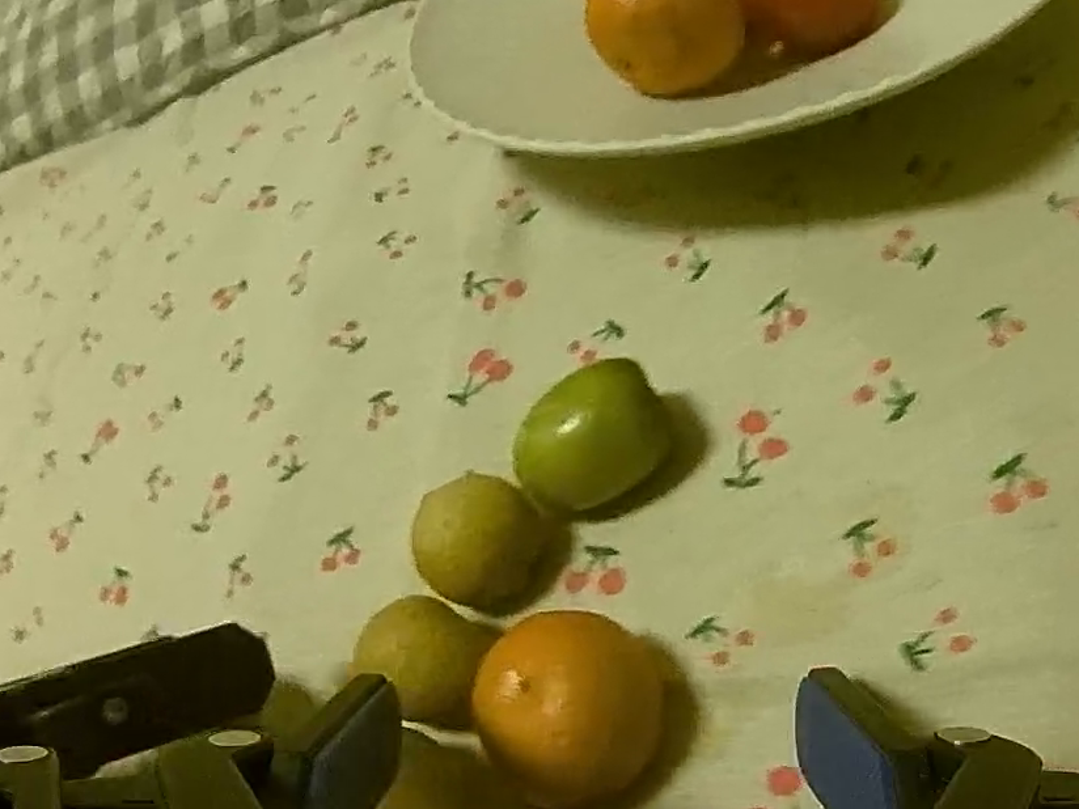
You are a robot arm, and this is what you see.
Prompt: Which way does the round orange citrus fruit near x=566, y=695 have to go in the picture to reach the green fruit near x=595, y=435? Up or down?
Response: up

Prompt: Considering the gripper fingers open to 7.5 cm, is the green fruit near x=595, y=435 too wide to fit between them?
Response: nope

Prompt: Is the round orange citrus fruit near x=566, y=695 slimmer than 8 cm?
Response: yep

